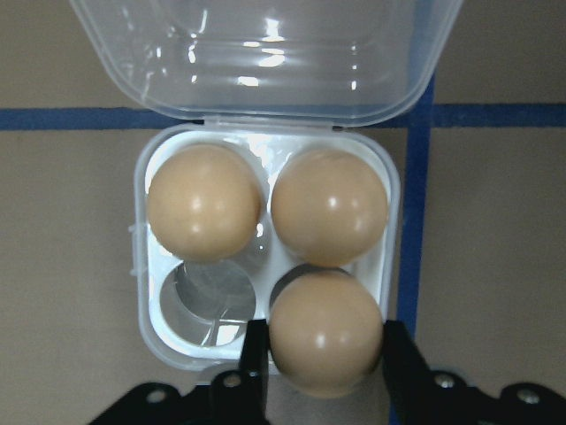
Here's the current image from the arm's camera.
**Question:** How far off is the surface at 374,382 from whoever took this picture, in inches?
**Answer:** Roughly 8.4 in.

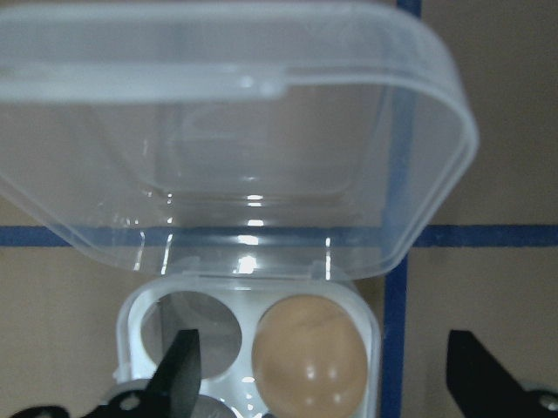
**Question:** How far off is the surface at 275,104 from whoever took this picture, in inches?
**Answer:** Roughly 6.6 in.

